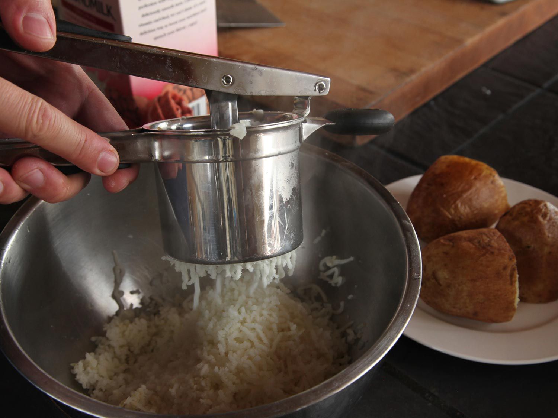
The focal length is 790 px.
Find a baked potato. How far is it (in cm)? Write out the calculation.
Location: (456, 197)
Endpoints: (408, 214), (503, 182)
Apparent size = √((503 − 408)² + (214 − 182)²) = 100 px
Real size ≈ 7.0 cm
Distance from the camera = focal length × real size / apparent size = 790 × 7.0 / 100 = 55.3 cm
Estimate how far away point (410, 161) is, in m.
0.689
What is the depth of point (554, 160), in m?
0.697
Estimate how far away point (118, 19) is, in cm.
57.3
